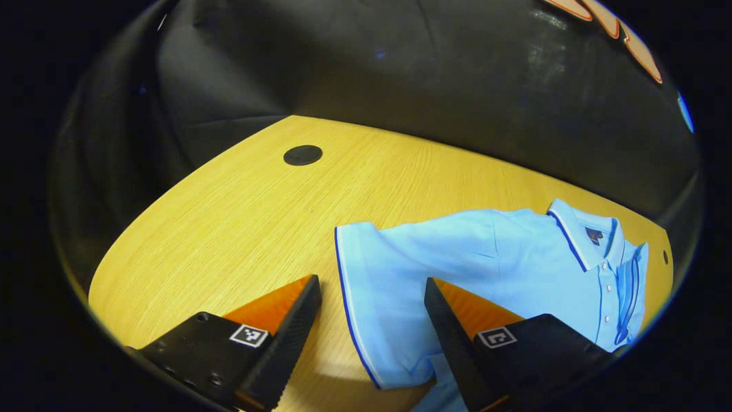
depth check: the wall at pixel column 338, row 62 vs the spread sleeve at pixel column 384, row 285, which is farther the wall
Report the depth value at the surface at column 309, row 174. 9.7 inches
Does the camera see the surface at column 250, row 119 from a shorter distance than the surface at column 366, row 66? Answer yes or no. no
